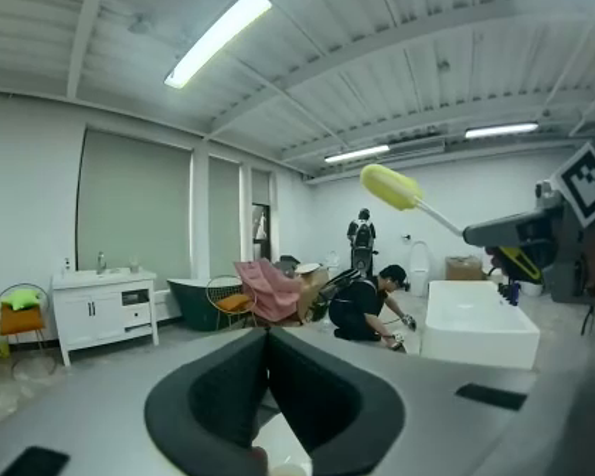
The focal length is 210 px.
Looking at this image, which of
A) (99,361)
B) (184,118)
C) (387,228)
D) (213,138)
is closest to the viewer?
(99,361)

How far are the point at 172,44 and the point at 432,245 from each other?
5095 millimetres

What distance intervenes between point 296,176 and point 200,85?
3321mm

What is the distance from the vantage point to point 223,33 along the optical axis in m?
1.01

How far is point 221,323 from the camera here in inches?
96.81

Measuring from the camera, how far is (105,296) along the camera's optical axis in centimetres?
147.7

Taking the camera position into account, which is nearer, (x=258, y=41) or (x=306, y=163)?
(x=258, y=41)

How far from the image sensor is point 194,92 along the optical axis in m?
1.99

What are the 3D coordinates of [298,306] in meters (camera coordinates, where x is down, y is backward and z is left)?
(0.905, -2.751, -0.021)

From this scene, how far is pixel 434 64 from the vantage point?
1.70 meters

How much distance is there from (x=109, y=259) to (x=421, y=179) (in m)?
5.52

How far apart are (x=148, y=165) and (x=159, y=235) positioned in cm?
99.2

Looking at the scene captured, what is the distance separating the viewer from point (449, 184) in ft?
12.64

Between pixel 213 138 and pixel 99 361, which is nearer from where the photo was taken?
pixel 99 361

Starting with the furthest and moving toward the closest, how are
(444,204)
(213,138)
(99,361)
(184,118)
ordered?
(444,204)
(213,138)
(184,118)
(99,361)

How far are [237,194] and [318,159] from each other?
82.82 inches

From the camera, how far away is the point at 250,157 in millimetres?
3786

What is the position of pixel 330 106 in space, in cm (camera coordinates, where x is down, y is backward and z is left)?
(-178.0, -263.0, -49.8)

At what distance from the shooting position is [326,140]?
11.707 feet

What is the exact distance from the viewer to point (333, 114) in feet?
9.26

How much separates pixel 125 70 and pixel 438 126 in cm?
447.0

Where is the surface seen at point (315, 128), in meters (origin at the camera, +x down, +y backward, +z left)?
(-1.777, -3.224, -0.323)

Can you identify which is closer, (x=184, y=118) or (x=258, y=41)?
(x=258, y=41)
